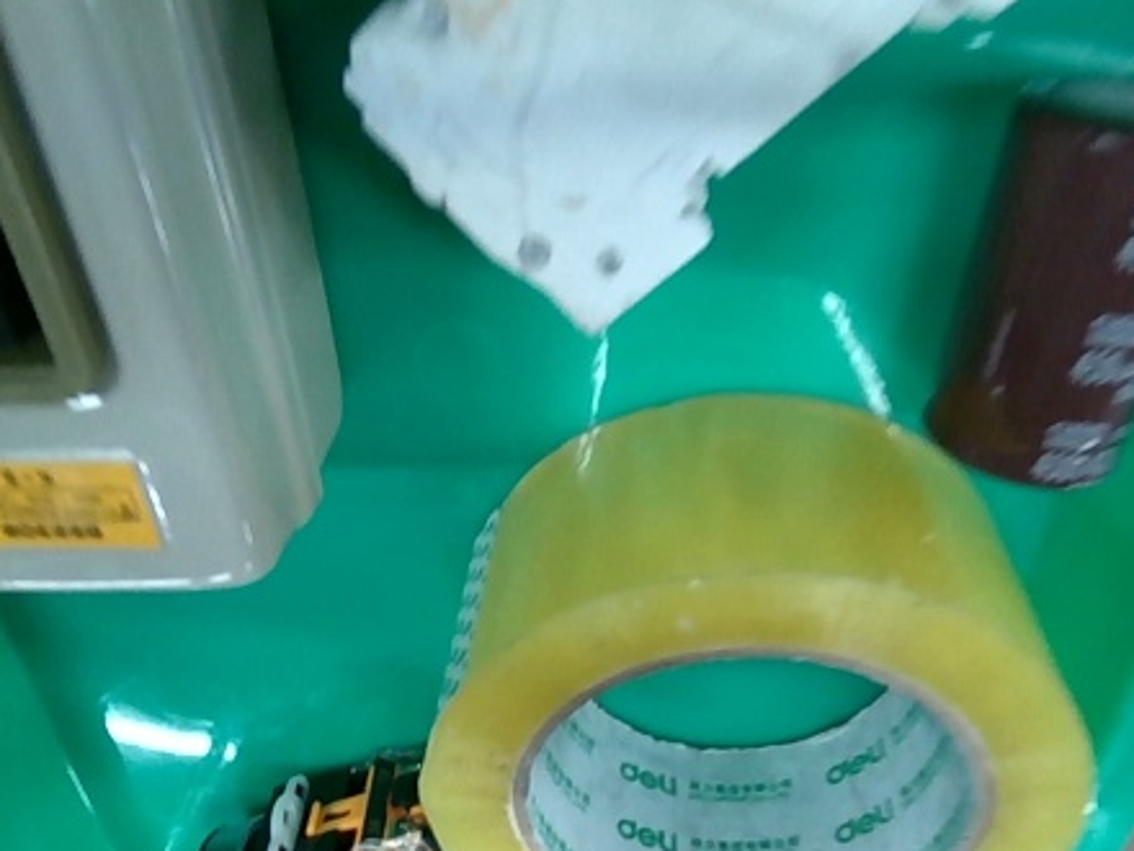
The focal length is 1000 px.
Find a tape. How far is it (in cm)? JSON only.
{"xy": [702, 532], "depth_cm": 14.6}
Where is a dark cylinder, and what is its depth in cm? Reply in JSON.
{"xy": [1122, 171], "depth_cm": 12.2}
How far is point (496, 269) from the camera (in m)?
0.162
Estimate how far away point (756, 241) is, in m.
0.156
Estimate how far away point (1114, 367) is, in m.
0.135
